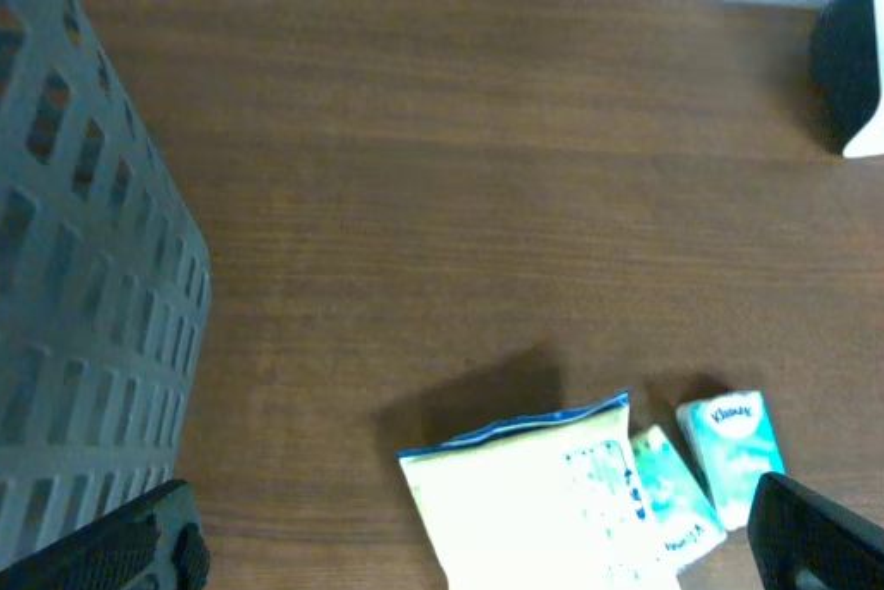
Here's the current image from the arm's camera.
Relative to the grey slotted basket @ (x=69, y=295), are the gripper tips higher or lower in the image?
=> lower
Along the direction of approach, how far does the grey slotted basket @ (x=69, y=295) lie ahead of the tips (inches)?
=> 4.0 inches
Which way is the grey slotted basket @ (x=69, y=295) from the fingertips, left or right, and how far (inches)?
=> 5.5 inches left
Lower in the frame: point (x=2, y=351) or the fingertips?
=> the fingertips
